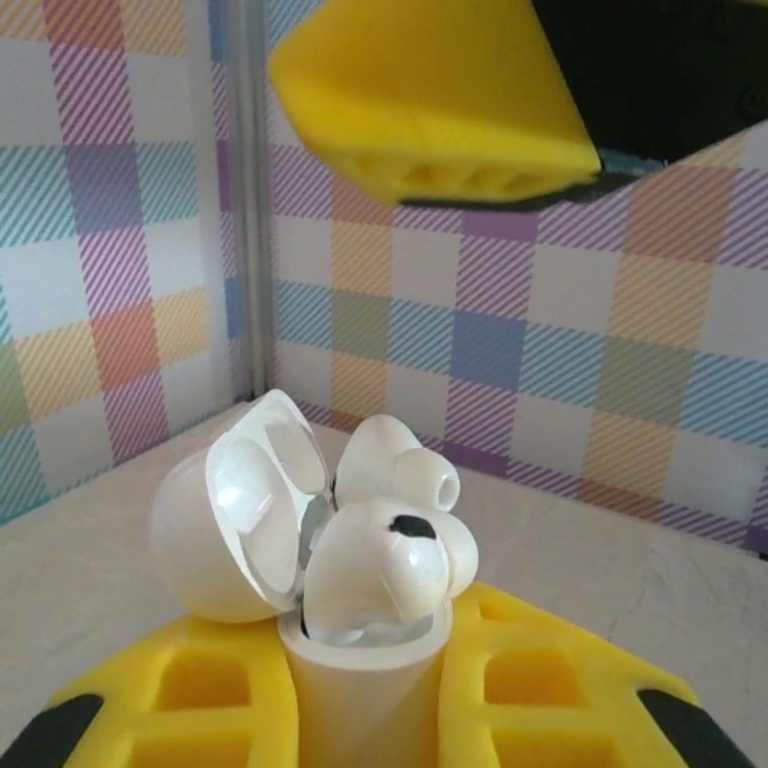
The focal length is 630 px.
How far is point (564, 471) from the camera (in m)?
0.748
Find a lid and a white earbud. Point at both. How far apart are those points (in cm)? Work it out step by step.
Lid: at (240, 508), depth ≈ 7.2 cm
White earbud: at (391, 560), depth ≈ 6.5 cm
Difference across the image ≈ 1.7 cm
Depth difference = 7.2 − 6.5 = 0.7 cm
Total distance = √(difference across the image² + depth difference²) = √(1.7² + 0.7²) = 1.8 cm
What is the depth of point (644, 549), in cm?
59.2
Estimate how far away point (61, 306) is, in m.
0.644
